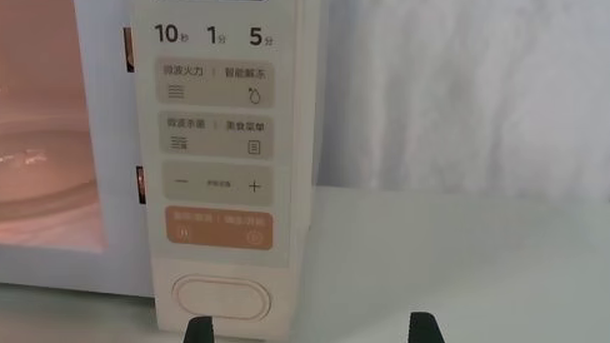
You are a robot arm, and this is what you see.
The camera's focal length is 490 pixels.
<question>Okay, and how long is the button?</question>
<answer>0.06m, roughly.</answer>
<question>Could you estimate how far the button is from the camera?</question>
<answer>Depth: 0.29m.</answer>
